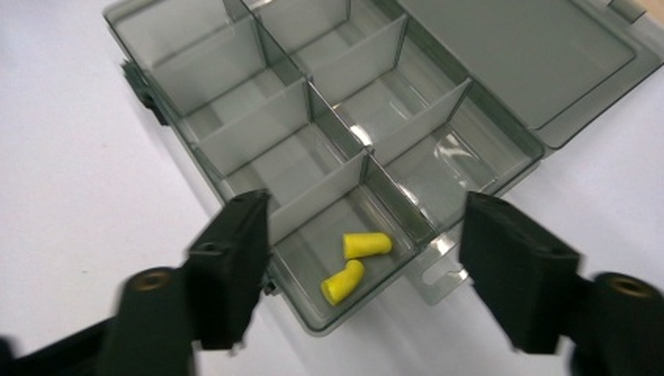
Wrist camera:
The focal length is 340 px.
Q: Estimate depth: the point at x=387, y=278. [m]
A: Maybe 0.135 m.
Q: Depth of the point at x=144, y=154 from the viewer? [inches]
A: About 7.9 in from the camera.
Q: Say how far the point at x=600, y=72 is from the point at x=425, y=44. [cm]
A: I get 11.9 cm.
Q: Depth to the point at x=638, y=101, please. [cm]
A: Looks like 20.4 cm.
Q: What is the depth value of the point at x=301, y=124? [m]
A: That's 0.197 m.
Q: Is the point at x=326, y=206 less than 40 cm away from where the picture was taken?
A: Yes.
